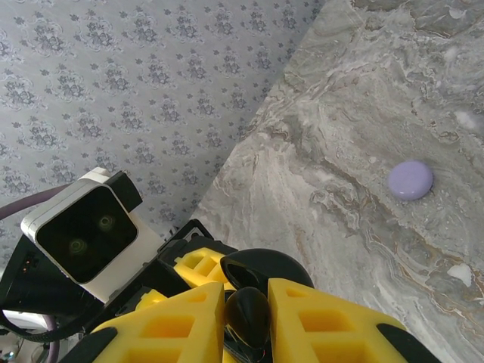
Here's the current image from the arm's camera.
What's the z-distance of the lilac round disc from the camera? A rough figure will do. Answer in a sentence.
The distance from the camera to the lilac round disc comes out to 346 mm.

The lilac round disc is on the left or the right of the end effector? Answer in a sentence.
Relative to my fingers, the lilac round disc is on my right.

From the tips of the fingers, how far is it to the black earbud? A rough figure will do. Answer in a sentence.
The straight-line distance between the gripper tips and the black earbud is 11 mm.

